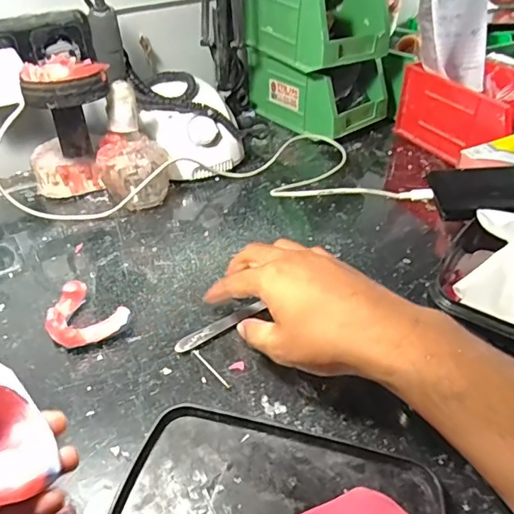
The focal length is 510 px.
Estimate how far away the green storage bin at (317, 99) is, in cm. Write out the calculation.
Edge pixels: (248, 89), (387, 101)
True size ~ 18.5 cm
Size in the image = sqrt((387 - 248)**2 + (101 - 89)**2) = 140 px
Distance = focal length * true size / size in the image = 510 * 18.5 / 140 = 67.4 cm
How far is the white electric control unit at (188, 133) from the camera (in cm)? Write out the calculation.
Edge pixels: (166, 81), (211, 176)
True size ~ 12.2 cm
Size in the image = sqrt((211 - 166)**2 + (176 - 81)**2) = 105 px
Distance = focal length * true size / size in the image = 510 * 12.2 / 105 = 59.3 cm
